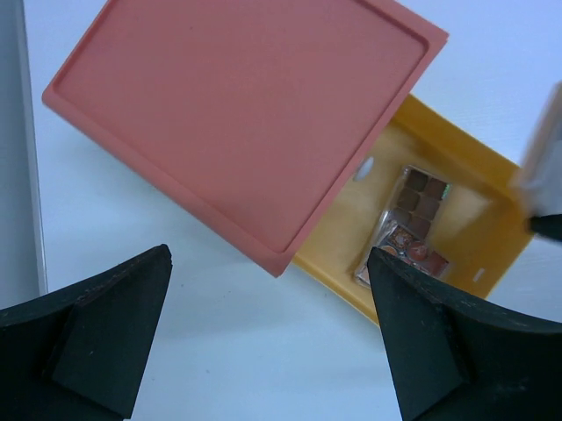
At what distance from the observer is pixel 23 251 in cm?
42.7

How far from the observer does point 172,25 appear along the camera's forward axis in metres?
0.229

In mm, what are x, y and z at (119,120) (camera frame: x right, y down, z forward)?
(-110, -60, 228)

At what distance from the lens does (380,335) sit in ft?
1.146

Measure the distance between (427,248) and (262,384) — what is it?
8.67 inches

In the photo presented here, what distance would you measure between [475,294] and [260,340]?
0.692 ft

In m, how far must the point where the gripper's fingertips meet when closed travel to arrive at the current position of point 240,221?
0.075

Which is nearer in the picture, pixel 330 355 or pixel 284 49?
pixel 284 49

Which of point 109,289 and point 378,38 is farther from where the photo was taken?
point 378,38

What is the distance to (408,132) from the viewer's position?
35.2 cm

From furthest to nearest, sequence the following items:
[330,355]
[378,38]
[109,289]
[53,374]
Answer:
[330,355] → [378,38] → [109,289] → [53,374]

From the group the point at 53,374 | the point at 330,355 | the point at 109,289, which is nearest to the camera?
the point at 53,374

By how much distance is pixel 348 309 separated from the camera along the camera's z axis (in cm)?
35.3

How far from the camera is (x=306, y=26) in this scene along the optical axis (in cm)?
22.2

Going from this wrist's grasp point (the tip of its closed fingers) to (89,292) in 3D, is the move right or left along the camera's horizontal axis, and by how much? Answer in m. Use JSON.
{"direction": "left", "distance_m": 0.046}

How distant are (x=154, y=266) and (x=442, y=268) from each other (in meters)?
0.299

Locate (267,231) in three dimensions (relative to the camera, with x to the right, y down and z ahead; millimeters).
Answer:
(-11, 13, 218)

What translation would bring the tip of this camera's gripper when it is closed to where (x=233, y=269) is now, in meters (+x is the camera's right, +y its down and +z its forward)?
(-0.047, 0.044, 0.215)

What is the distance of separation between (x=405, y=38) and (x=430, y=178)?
0.167 m

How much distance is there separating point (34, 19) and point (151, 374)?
423 mm

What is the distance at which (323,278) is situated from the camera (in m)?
0.350

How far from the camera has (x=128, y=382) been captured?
0.362 feet

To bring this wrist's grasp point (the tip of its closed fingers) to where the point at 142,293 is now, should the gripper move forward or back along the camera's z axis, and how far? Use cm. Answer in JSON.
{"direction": "back", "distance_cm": 2.8}

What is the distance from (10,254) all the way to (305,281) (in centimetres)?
37.7

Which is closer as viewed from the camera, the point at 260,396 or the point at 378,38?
the point at 378,38

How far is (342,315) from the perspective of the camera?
353mm

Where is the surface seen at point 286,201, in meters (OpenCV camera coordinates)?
(0.002, -0.006, 0.218)
